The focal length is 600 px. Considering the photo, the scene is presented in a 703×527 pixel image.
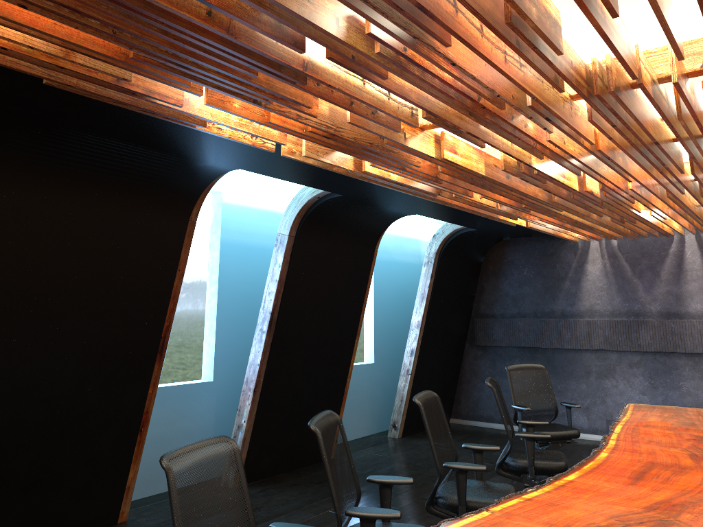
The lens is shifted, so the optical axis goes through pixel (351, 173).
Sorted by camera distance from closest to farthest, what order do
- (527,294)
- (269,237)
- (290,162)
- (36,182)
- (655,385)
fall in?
(36,182)
(290,162)
(269,237)
(655,385)
(527,294)

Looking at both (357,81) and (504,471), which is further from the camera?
(504,471)

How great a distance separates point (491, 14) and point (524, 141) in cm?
172

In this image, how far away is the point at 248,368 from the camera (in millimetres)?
6570

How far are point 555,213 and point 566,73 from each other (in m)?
4.32

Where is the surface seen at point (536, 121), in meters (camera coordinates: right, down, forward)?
(1.07, -0.30, 3.50)

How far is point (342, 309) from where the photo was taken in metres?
7.46

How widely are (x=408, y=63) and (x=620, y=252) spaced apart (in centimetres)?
765

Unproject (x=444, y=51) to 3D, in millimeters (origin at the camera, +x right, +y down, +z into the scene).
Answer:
(403, -530, 2611)

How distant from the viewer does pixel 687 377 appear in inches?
329

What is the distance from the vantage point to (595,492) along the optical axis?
3.47 m

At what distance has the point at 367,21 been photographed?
7.94 feet

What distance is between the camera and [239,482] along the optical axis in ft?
9.67

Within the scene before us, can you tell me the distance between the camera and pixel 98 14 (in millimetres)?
2283

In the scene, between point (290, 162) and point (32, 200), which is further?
point (290, 162)

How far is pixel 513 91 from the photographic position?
3251 millimetres

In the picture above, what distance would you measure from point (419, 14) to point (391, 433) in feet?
26.7

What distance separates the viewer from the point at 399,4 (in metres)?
2.20

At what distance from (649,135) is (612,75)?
0.96 meters

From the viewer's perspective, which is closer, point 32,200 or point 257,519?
point 32,200

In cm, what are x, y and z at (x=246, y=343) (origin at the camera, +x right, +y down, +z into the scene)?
(-130, 211, 745)

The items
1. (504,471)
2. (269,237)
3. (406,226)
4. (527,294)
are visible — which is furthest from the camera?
(406,226)

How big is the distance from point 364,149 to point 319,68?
50.9 inches
